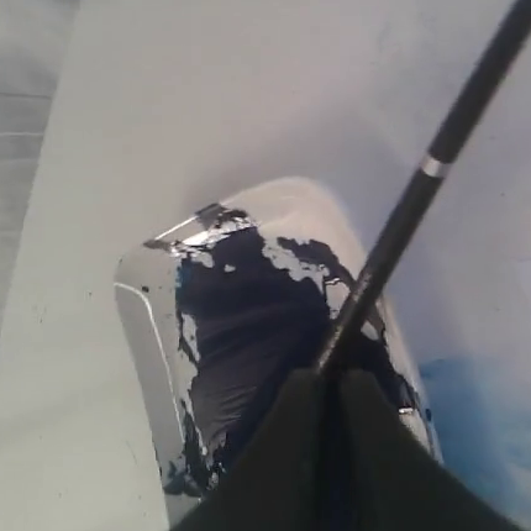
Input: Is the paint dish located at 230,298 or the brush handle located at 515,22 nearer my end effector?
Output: the brush handle
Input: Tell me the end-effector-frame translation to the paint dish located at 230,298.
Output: 47 mm left, 64 mm down and 201 mm forward
